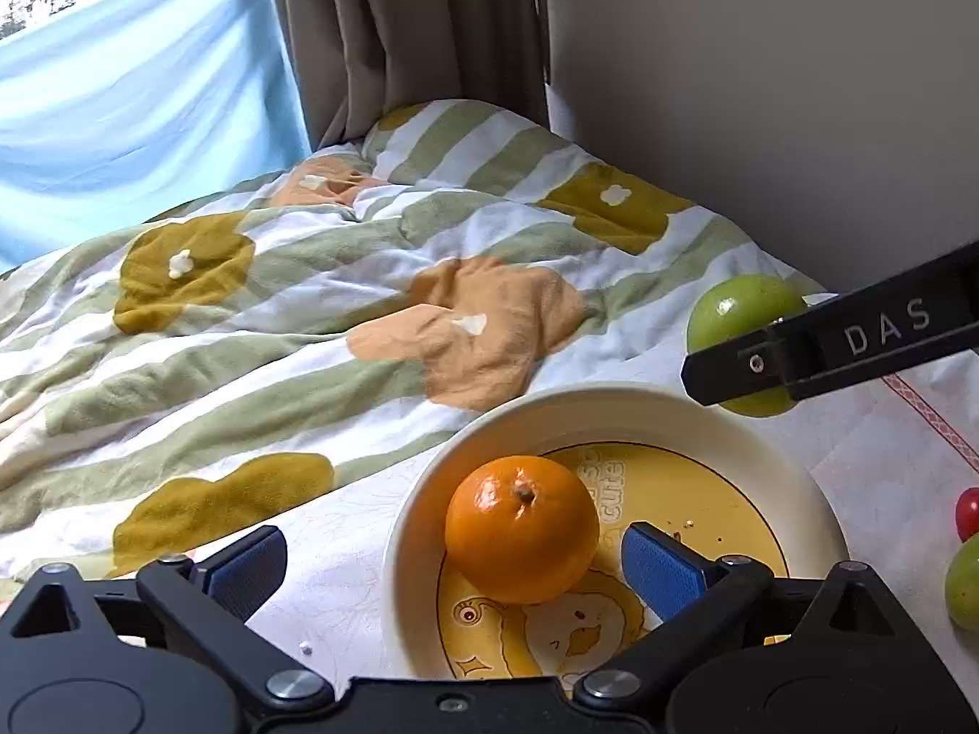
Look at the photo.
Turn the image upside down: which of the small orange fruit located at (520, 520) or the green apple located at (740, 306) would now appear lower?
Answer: The green apple
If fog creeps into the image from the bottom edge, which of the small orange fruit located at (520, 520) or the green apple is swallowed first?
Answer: The small orange fruit
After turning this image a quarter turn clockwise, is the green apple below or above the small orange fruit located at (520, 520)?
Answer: Below
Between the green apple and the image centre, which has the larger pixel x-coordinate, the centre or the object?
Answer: The object
